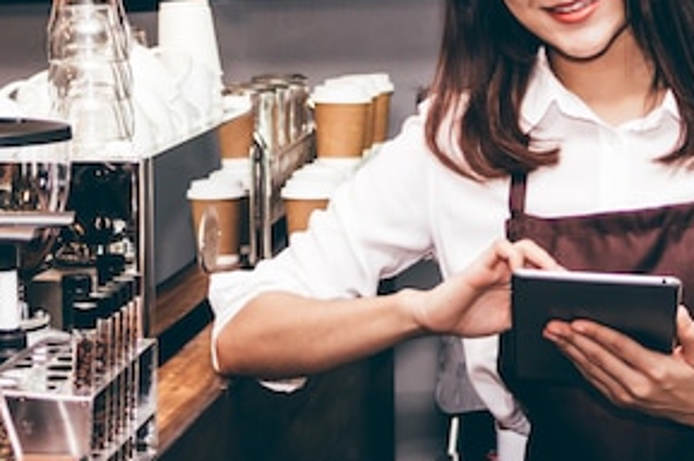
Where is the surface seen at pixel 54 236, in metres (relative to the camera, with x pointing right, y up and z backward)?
(-0.31, -0.01, -1.84)

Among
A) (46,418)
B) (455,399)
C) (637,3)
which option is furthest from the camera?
(455,399)

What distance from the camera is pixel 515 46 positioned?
2103mm

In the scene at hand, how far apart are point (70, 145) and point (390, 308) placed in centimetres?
40

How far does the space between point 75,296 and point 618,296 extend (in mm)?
573

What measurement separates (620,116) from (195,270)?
2.99 feet

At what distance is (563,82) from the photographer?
2086mm

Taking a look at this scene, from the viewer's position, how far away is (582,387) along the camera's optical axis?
1.98 meters

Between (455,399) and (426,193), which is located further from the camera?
(455,399)

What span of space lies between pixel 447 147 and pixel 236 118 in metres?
0.64

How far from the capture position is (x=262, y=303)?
6.75ft

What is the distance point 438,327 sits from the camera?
1.91 metres

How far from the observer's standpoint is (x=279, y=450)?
237 centimetres

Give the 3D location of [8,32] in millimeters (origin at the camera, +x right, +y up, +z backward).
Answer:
(-677, 396, -3512)

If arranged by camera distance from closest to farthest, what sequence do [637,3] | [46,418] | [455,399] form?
[46,418] < [637,3] < [455,399]

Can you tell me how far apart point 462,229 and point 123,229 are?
0.40 metres

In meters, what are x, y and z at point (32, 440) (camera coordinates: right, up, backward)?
(-0.29, -0.19, -1.61)

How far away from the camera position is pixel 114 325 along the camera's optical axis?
1.67 metres

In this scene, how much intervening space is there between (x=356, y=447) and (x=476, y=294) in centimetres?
124

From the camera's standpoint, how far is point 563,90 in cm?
206

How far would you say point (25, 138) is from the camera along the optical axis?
5.80ft

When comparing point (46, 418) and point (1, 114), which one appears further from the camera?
point (1, 114)
